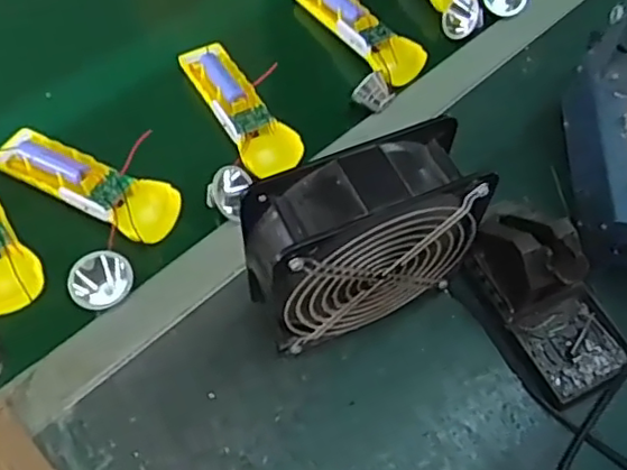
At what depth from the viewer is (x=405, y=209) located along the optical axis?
0.369 m

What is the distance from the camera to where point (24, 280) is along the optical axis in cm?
47.5

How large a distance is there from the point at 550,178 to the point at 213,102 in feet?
0.966

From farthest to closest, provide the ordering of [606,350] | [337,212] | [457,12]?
[457,12]
[606,350]
[337,212]

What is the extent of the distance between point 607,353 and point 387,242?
18.5 centimetres

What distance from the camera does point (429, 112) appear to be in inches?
23.86

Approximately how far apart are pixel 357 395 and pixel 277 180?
16.4cm

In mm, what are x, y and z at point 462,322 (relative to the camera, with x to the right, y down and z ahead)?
(110, 64, 477)

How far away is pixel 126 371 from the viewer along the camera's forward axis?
1.505 feet

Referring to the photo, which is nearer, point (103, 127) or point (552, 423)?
point (552, 423)

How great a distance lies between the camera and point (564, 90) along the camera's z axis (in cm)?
56.1

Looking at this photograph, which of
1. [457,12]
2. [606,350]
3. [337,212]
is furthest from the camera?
[457,12]

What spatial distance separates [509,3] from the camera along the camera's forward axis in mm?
632

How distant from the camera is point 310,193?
377 millimetres

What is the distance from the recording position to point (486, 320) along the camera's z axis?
47.3 centimetres

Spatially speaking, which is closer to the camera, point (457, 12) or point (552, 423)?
point (552, 423)

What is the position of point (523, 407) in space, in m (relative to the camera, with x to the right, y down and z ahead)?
(0.143, 0.117, 0.440)

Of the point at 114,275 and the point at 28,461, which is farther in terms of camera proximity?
the point at 114,275

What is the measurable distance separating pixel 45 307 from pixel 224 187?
15.6 cm

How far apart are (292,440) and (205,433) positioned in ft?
0.188

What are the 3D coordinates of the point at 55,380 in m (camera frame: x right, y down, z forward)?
(-0.178, 0.101, 0.460)

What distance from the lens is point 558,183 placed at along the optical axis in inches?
21.10

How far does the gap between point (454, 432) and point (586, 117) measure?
25.9 cm
